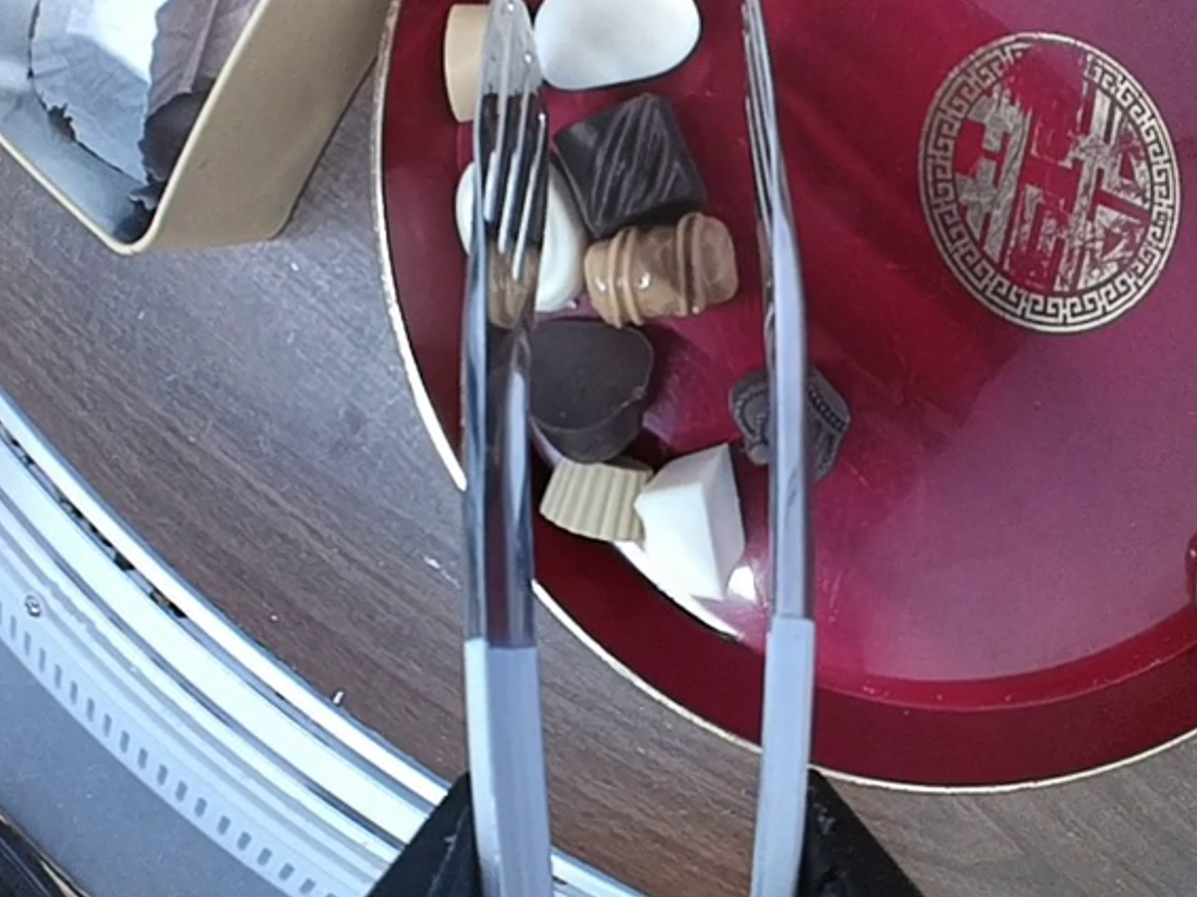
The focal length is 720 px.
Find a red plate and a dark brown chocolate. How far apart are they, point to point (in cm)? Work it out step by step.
Red plate: pixel (1037, 110), depth ~ 13.4 cm
Dark brown chocolate: pixel (625, 161), depth ~ 13.8 cm
Difference across the image ~ 9.5 cm
Depth difference = 13.8 - 13.4 = 0.4 cm
Straight-line distance = sqrt(difference across the image**2 + depth difference**2) = sqrt(9.5**2 + 0.4**2) = 9.5 cm
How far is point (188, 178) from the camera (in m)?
0.12
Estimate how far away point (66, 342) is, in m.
0.19
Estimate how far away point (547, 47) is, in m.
0.13
